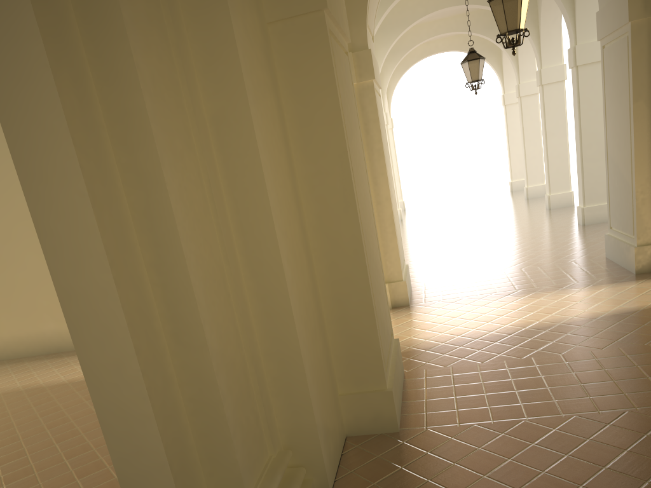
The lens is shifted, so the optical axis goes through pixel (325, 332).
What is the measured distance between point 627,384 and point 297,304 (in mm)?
3307

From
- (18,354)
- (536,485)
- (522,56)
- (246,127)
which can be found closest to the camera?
(246,127)

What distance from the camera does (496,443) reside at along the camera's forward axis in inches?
183

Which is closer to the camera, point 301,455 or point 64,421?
point 301,455

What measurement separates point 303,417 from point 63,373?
6.65 meters

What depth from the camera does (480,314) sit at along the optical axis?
8.17 metres

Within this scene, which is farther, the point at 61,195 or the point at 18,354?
the point at 18,354

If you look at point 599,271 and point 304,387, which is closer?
point 304,387

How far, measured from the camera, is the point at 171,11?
10.9ft

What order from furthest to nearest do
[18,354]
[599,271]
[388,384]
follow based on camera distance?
[18,354]
[599,271]
[388,384]

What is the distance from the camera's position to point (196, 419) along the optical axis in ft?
11.4

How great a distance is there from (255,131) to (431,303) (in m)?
6.07

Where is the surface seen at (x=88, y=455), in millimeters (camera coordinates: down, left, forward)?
(1312, 2535, 5961)

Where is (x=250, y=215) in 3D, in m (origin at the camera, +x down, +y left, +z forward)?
(-0.80, 0.51, 3.80)

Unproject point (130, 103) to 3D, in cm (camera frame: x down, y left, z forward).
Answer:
(-121, 103, 294)

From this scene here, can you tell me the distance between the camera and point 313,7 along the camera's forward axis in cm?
421

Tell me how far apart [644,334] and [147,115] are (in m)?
5.77

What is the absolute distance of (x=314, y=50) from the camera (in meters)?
4.33

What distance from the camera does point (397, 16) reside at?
52.9 ft

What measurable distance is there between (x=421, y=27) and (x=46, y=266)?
15.7 meters

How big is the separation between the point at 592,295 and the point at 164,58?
22.5 feet

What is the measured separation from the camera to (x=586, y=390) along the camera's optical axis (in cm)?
526

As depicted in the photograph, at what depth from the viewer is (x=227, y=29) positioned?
3457 millimetres
